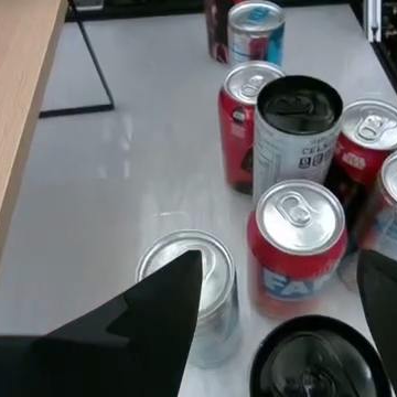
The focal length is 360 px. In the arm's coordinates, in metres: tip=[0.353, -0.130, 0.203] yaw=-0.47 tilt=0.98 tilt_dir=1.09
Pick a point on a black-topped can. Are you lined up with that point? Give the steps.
Black-topped can: at (313, 355)
Spot straight below the gripper: (254, 384)
Offset right in the image ~ 0.018 m
Offset up in the image ~ -0.014 m, after correcting for the viewing angle (in raw pixels, the point is above the landing spot)
Image right, in the arm's axes = (cos(yaw), sin(yaw)) = (cos(-0.47), sin(-0.47)) = (0.892, -0.453)
Image up, in the arm's axes = (-sin(yaw), cos(yaw)) = (0.453, 0.892)
Move = offset right * image right + offset up * image up = 0.018 * (0.892, -0.453) + (-0.014) * (0.453, 0.892) = (0.010, -0.021) m
New position = tip + move = (0.353, -0.130) + (0.010, -0.021) = (0.363, -0.151) m
Length of the move = sqrt(0.010**2 + (-0.021)**2) = 0.023 m
Lined up (within 0.02 m)? 0.023 >= 0.02, so no
